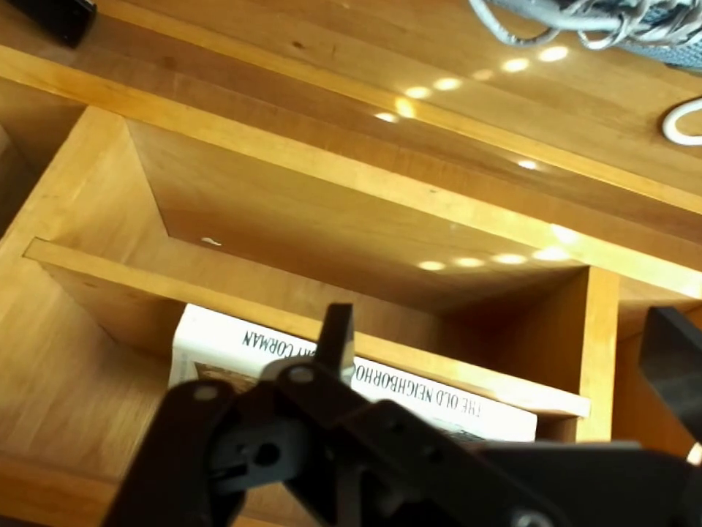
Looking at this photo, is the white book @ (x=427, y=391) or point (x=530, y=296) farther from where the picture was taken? point (x=530, y=296)
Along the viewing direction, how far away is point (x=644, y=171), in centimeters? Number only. 43.8
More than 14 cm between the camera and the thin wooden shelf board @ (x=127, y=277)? yes
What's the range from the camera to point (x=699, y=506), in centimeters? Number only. 6.8
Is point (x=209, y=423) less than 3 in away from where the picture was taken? no
